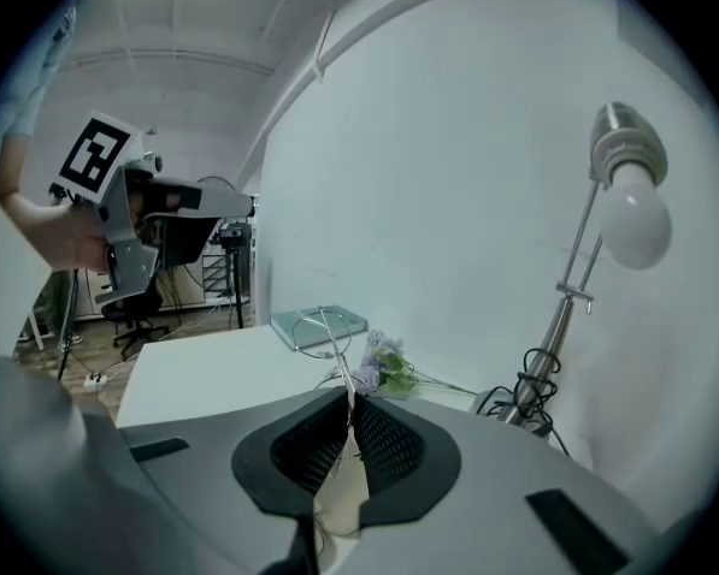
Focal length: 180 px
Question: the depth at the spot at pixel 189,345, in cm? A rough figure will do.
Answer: about 33 cm

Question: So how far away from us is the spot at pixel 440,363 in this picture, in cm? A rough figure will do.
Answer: about 37 cm

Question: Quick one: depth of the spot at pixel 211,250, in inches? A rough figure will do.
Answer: about 112 in

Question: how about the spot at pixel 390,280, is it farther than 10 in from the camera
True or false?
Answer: true

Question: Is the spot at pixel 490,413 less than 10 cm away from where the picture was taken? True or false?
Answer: false

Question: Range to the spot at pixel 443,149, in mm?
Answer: about 343 mm

